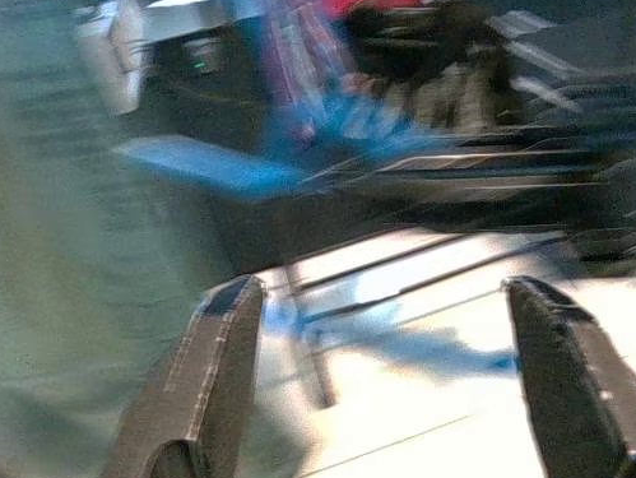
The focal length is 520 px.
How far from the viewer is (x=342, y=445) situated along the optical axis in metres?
0.98

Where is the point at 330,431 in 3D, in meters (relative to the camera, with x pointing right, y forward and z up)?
(0.025, 1.004, -0.372)

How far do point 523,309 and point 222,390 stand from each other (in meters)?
0.06

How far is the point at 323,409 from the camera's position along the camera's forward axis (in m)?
1.04

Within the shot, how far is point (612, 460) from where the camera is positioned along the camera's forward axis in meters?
0.07

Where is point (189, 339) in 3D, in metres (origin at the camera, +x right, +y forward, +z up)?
(-0.021, 0.086, -0.016)

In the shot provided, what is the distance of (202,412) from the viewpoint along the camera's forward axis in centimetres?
7.3

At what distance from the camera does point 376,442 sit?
97.1 cm

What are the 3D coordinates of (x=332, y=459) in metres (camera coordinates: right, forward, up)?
(0.027, 0.961, -0.408)

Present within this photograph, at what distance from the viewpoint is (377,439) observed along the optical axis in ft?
3.21

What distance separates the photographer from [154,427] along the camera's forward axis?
0.233ft

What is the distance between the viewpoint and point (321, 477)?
93.9cm

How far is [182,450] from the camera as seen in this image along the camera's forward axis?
70 millimetres

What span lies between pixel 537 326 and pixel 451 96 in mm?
890

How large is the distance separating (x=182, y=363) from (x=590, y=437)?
62mm

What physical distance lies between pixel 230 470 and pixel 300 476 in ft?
3.10
